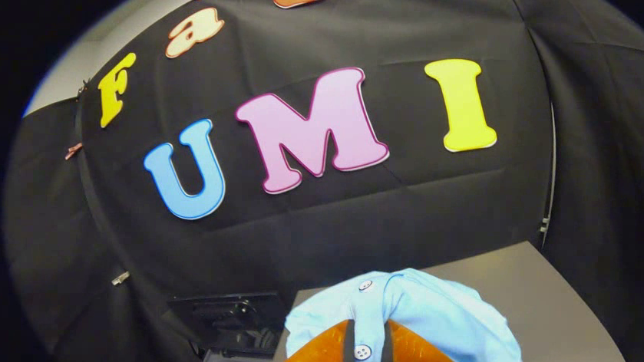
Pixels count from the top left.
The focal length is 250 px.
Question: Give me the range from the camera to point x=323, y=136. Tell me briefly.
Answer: Maybe 0.673 m.

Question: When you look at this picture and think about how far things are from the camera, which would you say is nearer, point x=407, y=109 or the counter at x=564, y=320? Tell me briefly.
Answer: The counter at x=564, y=320, it seems.

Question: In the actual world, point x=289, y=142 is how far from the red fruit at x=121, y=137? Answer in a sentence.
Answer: There isn't a red fruit in this view.

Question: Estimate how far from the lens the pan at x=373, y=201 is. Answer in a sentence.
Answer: I can't tell, because I don't see any pan.

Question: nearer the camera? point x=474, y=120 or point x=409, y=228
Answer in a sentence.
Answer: Point x=474, y=120 is closer to the camera.

